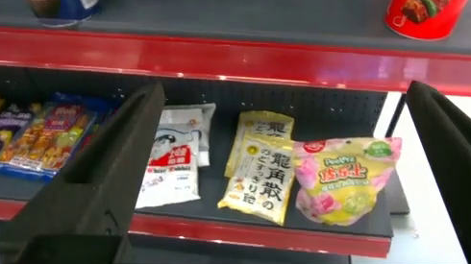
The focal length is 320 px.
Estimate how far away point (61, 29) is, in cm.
31.9
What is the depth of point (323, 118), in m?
0.79
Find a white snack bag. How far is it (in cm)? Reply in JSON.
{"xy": [169, 185], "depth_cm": 63.9}
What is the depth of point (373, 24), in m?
0.32
